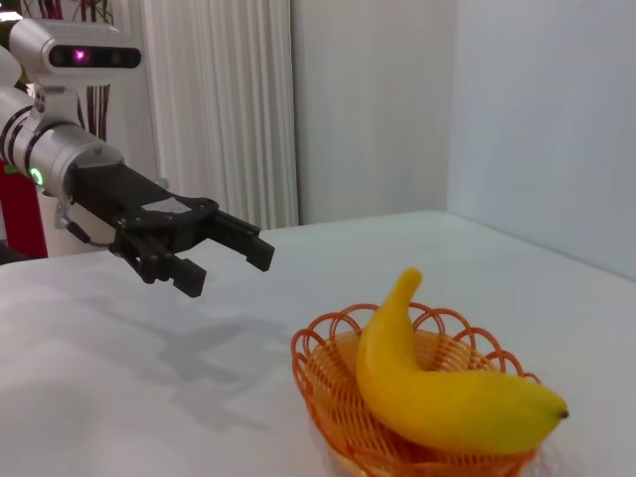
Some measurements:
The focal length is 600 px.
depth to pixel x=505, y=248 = 68 centimeters
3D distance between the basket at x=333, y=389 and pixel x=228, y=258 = 34 centimeters
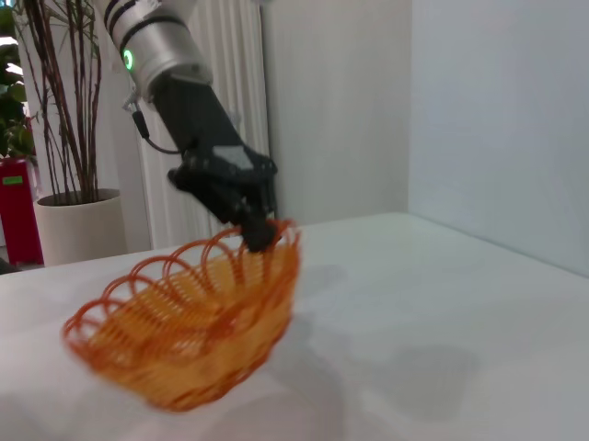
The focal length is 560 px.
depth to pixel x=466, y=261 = 62 centimeters
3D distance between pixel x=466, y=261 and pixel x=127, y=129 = 134 centimeters
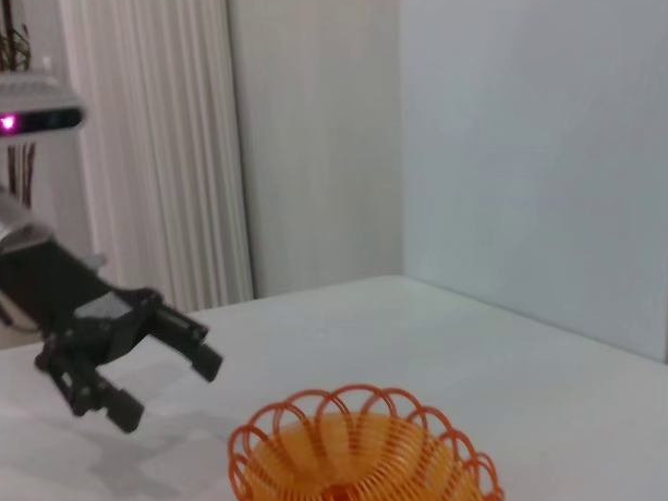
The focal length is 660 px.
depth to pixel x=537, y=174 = 63 centimeters
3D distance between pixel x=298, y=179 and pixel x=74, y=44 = 60 centimeters
